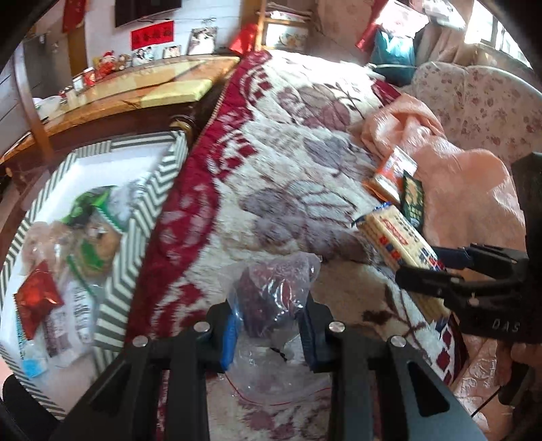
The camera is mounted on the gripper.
Now determine: the point at [317, 391] or the point at [209, 79], which is farther from the camera?
[A] the point at [209, 79]
[B] the point at [317, 391]
A

Now determine: the point at [315, 140] or the point at [331, 358], which is farther from the camera?
[A] the point at [315, 140]
[B] the point at [331, 358]
A

Now determine: the point at [267, 146] or the point at [201, 117], which is farther from the camera?
[A] the point at [201, 117]
[B] the point at [267, 146]
A

How far back from the lens is the point at [314, 181]?
[A] 0.15 m
[B] 0.26 m
[C] 0.05 m
[D] 0.09 m
B

So how far is the point at [267, 146] from the point at [317, 391]?
[A] 0.31 m
[B] 0.14 m
A

Not the pixel distance, the real one: how far is the point at [314, 181] from the point at [315, 140]?
[A] 0.12 m
[B] 0.04 m
[C] 0.07 m
A

